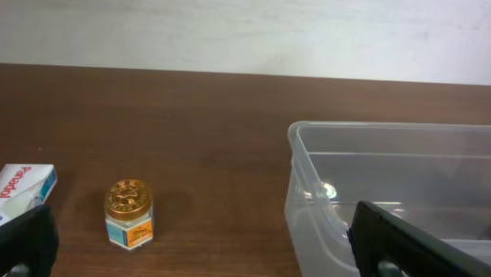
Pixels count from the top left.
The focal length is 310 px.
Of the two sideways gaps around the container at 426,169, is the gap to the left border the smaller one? no
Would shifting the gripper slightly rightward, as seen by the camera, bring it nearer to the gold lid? no
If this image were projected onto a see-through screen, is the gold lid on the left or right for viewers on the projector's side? left
